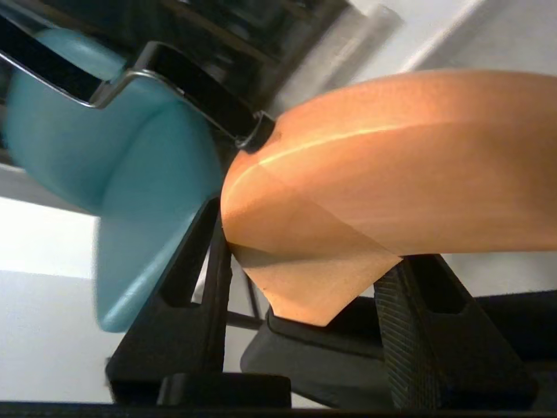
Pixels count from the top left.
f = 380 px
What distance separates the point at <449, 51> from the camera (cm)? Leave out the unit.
93.2

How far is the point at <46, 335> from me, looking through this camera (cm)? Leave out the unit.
110.9

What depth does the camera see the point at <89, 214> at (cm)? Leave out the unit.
101.6

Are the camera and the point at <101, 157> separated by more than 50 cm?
yes

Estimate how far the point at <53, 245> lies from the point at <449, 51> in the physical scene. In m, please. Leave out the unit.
1.201

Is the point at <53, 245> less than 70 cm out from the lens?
no

